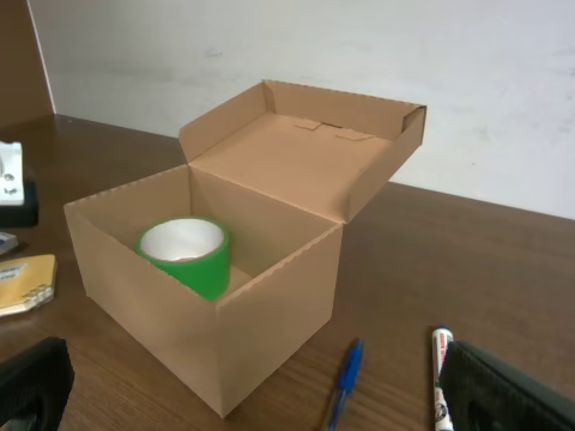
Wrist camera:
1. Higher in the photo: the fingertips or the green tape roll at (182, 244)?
The green tape roll at (182, 244)
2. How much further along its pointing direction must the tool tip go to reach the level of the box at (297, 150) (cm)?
32.3 centimeters
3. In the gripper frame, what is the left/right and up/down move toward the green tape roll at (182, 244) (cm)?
7.6 centimeters to the left; 11.8 centimeters down
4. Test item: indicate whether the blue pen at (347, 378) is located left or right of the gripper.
Right
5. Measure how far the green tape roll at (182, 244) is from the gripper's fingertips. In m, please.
0.302 meters
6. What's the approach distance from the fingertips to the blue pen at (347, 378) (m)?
0.140 meters
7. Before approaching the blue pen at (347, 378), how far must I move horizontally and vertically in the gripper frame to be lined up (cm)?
6.6 centimeters to the right; 16.0 centimeters down
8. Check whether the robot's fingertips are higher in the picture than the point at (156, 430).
Yes
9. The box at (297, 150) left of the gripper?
No
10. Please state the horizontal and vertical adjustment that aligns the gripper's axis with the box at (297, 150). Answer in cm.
3.9 centimeters to the right; 3.6 centimeters down
